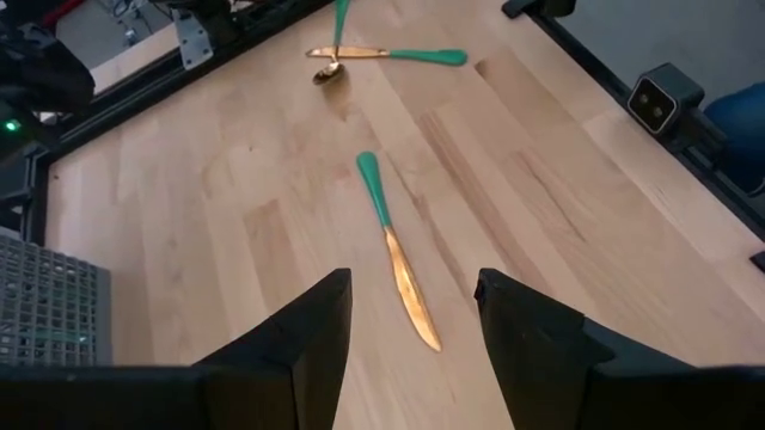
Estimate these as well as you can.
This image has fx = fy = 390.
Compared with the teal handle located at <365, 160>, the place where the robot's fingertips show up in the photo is lower.
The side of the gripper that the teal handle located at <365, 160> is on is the left.
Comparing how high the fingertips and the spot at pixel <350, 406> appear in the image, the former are higher.
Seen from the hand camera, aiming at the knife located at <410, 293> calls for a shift down.
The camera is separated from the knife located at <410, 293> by 0.364 m.
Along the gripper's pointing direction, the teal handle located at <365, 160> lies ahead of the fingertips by 0.338 m.
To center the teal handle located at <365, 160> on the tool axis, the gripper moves 0.035 m to the left and 0.031 m down.
